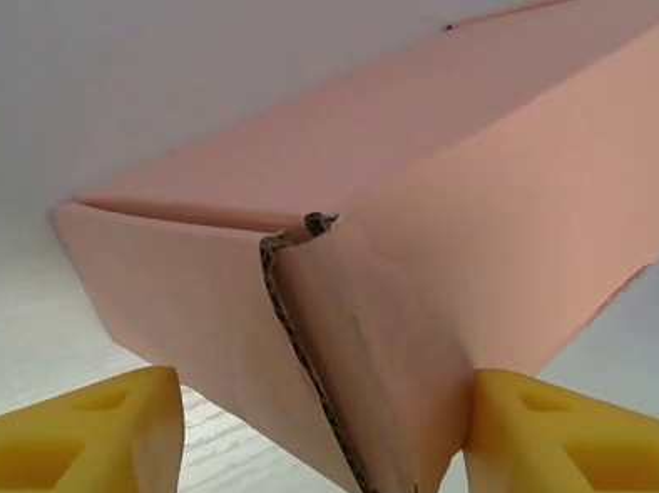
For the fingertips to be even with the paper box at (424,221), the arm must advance 0.6 centimeters.
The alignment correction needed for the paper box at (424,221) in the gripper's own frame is 1.2 centimeters to the right and 2.7 centimeters up.
